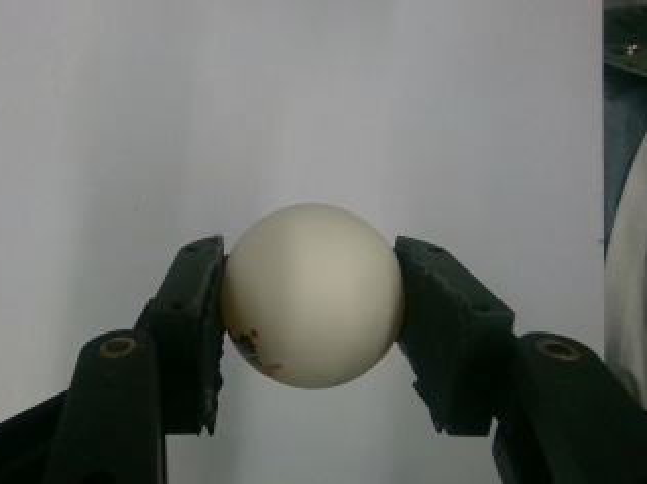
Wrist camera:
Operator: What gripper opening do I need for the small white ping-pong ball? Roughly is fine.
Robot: Something like 3 centimetres.
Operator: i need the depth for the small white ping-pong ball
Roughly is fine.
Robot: I'd say 7 centimetres.
